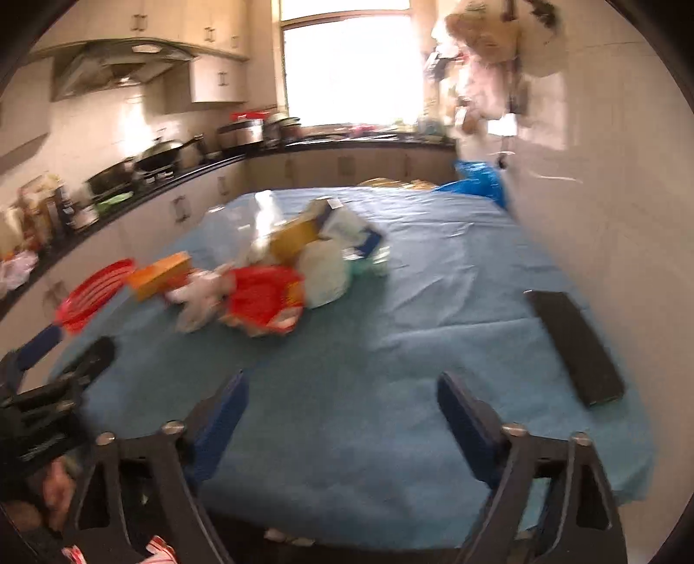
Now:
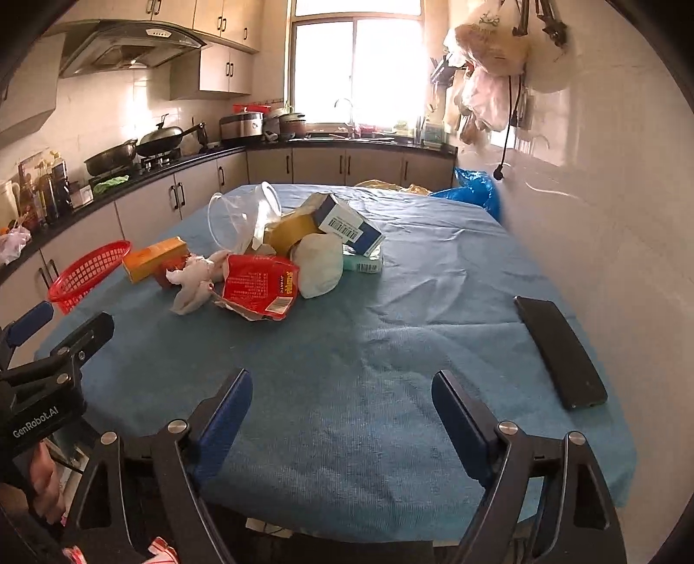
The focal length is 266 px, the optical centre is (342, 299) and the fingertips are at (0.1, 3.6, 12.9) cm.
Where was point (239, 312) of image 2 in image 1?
[245, 327]
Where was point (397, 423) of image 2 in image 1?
[410, 431]
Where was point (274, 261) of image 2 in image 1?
[278, 271]
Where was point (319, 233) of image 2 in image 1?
[321, 240]
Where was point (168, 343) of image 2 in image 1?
[175, 363]
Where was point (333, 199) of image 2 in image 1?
[331, 204]
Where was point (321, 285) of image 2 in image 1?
[327, 293]
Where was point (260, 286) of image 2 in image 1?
[266, 298]
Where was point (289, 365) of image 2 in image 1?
[298, 379]
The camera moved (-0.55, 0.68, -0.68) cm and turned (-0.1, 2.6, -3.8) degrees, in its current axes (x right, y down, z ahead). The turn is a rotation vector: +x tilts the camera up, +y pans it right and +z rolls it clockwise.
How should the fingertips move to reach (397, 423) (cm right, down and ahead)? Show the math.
In image 1: (410, 431)
Lens distortion: too large to triangulate
Depth ~ 16.6 cm
Right of the camera ~ 3.8 cm
Down from the camera ~ 8.5 cm
Offset = (right, down, depth) - fingertips = (3.8, 8.5, 16.6) - (0.1, 3.6, 12.9) = (3.7, 4.9, 3.7) cm
Between the fingers? no
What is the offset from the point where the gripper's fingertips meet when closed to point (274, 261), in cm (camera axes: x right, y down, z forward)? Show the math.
In image 1: (278, 271)
Lens distortion: small
Corrected for the turn = (278, 271) rotated by (0.1, -2.6, 3.8) degrees = (267, 266)
Parallax in x = 267 - 274 = -7 px, too small to triangulate
Depth ~ 25.6 cm
Right of the camera ~ -6.7 cm
Down from the camera ~ -3.7 cm
Offset = (right, down, depth) - fingertips = (-6.7, -3.7, 25.6) - (0.1, 3.6, 12.9) = (-6.8, -7.3, 12.7) cm
Between the fingers? no
